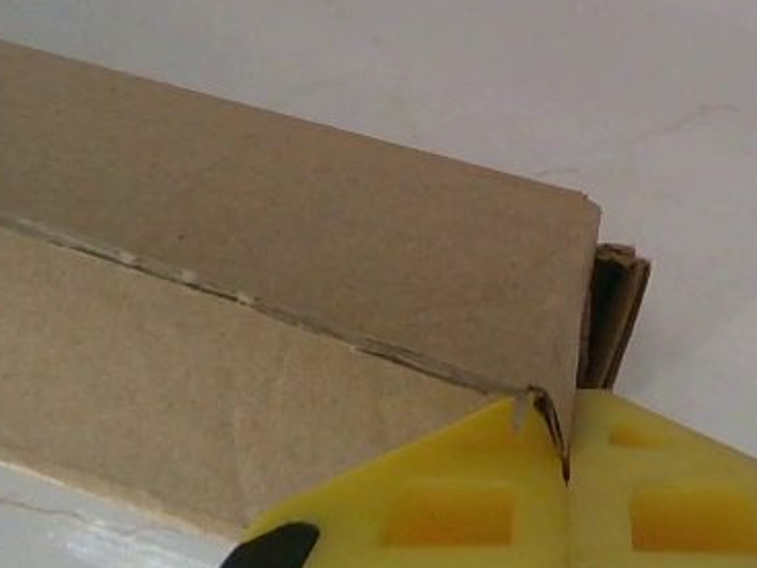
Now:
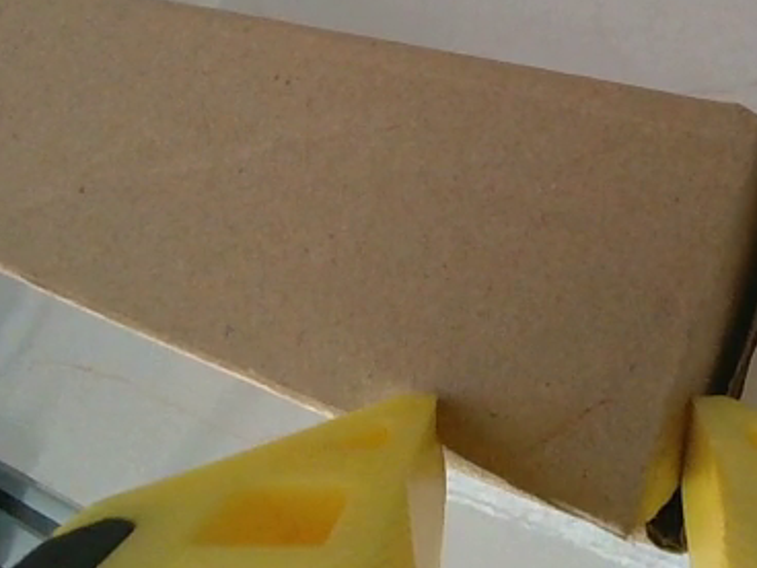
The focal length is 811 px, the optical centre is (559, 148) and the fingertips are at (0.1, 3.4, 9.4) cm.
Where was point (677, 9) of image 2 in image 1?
[477, 95]
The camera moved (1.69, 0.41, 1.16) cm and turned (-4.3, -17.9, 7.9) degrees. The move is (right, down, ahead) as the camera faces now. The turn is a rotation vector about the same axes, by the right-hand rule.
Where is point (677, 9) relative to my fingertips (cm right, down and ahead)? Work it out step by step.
Match in image 1: (477, 95)
Lens distortion: small
Without the rotation = (477, 95) rotated by (4.3, 17.9, -7.9) degrees = (722, 26)
Disparity in x = 722 - 677 = 45 px
Pixels from centre = 722 - 559 = 163 px
Depth = (focal length * move right - pixels from centre * move ahead) / disparity = (811 * 1.69 - 163 * 1.16) / 45 = (1370.59 - 189.08) / 45 = 1181.51 / 45 = 26.3 cm
Right of the camera = (x - centre x) * depth / focal length = (677 - 559) * 26.3 / 811 = 3.8 cm
Down from the camera = (y - centre y) * depth / focal length = (9 - 148) * 26.3 / 811 = -4.5 cm
Offset = (right, down, depth) - fingertips = (3.8, -4.5, 26.3) - (0.1, 3.4, 9.4) = (3.7, -7.9, 16.9) cm
Between the fingers? no
